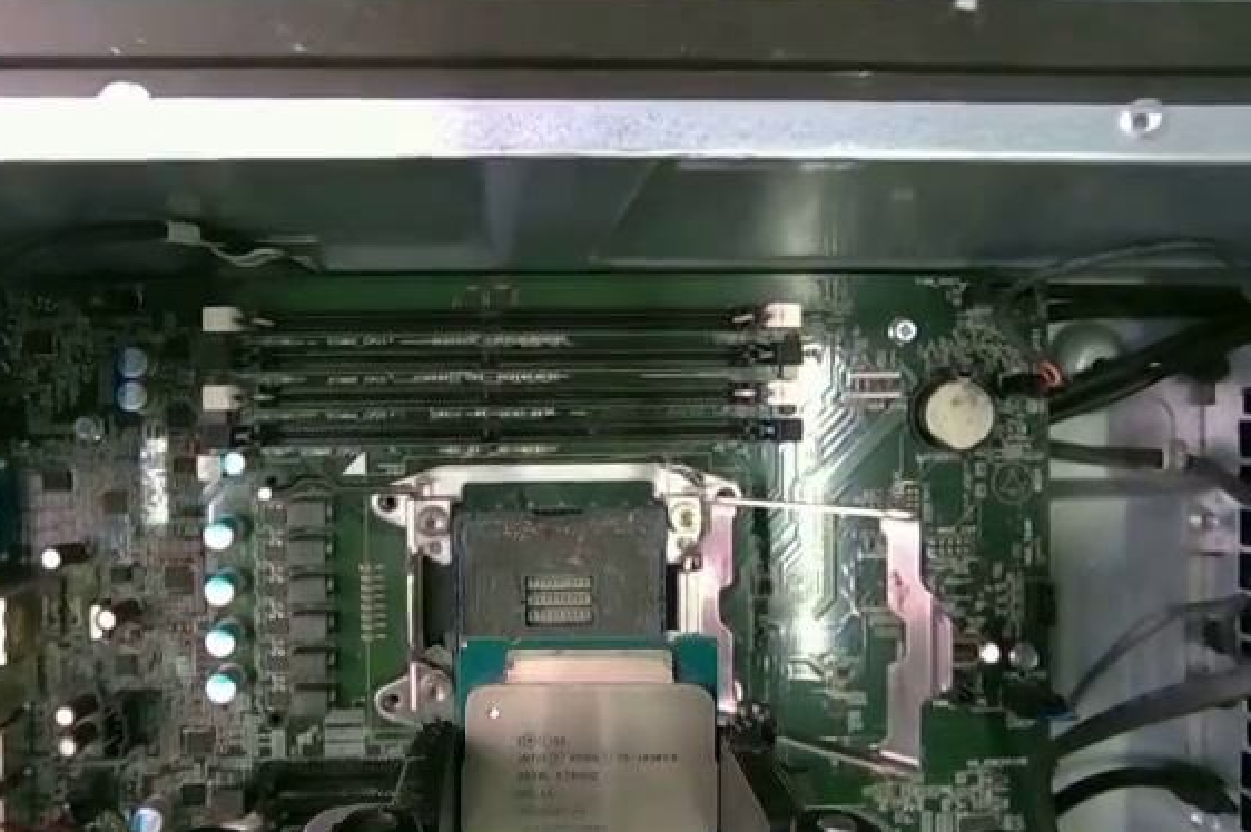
Relative to the camera, the green motherboard located at (x=829, y=423) sits at a depth of 25.3cm.
The coin battery located at (x=956, y=414) has a width of 2.3cm.
From the camera's viewpoint, the closer of the coin battery located at (x=956, y=414) and the metal plate located at (x=918, y=621) is the metal plate.
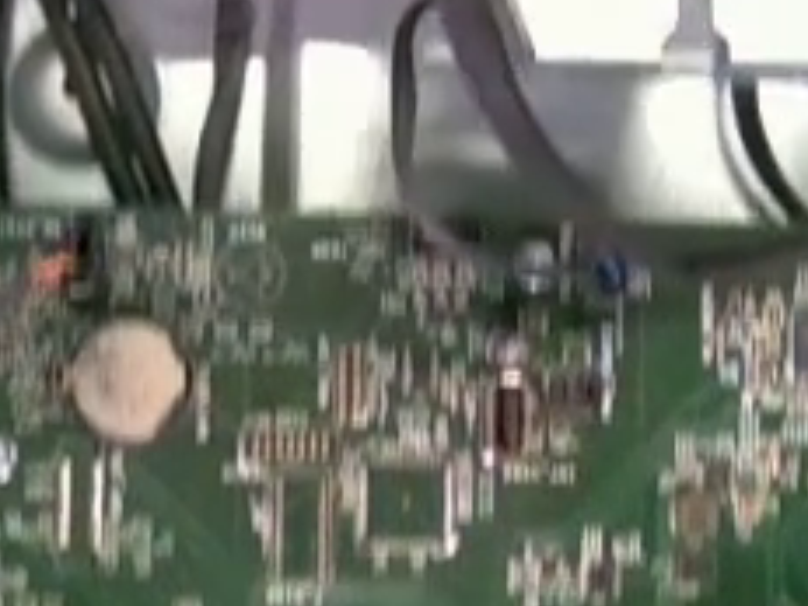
Relative to the camera, the round battery located at (x=127, y=376) sits at a depth of 24.0cm.
The round battery located at (x=127, y=376) has a width of 2.1cm.
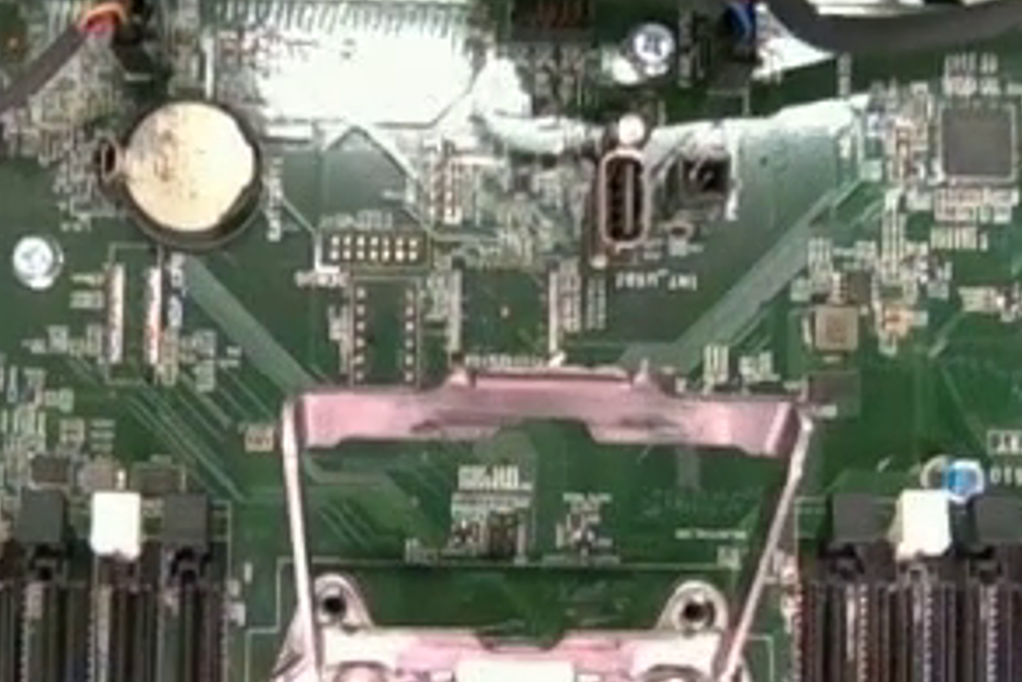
Relative to the camera, the coin cell battery located at (x=180, y=169) sits at a depth of 21.1cm.
The coin cell battery located at (x=180, y=169) has a width of 2.2cm.
